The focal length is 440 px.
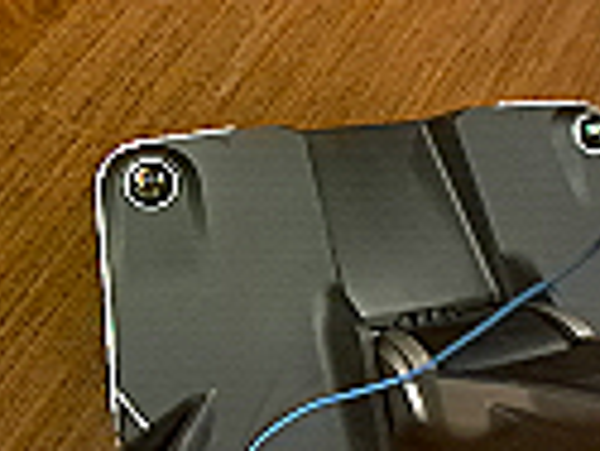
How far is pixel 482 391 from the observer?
0.299m

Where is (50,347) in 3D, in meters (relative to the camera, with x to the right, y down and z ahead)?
(-0.376, 0.185, 0.633)

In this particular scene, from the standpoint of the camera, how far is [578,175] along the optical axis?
1.838 ft

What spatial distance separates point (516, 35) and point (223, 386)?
3.133ft

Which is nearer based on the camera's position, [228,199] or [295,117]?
[228,199]

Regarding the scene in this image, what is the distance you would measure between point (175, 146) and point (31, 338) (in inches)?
16.14

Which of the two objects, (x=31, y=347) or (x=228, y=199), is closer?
(x=228, y=199)

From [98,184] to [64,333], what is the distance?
335 millimetres

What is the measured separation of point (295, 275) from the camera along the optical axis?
0.437m

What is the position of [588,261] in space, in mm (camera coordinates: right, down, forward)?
(337, 42, 533)

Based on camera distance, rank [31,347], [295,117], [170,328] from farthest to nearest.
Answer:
[295,117], [31,347], [170,328]

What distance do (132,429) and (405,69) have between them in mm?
785

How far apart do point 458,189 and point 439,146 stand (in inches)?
2.45

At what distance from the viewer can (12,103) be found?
0.682 m

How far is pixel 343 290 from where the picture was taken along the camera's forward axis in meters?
0.442

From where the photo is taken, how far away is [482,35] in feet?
3.082

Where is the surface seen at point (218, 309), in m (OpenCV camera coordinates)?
(-0.079, 0.081, 0.417)

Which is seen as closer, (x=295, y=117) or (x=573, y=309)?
(x=573, y=309)

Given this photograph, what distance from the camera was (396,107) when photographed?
0.855 meters

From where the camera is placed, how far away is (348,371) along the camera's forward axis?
411mm

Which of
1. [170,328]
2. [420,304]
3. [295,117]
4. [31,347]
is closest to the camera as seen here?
[170,328]

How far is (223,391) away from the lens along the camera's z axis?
1.299 ft

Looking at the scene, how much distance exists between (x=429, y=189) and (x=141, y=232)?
1.122ft
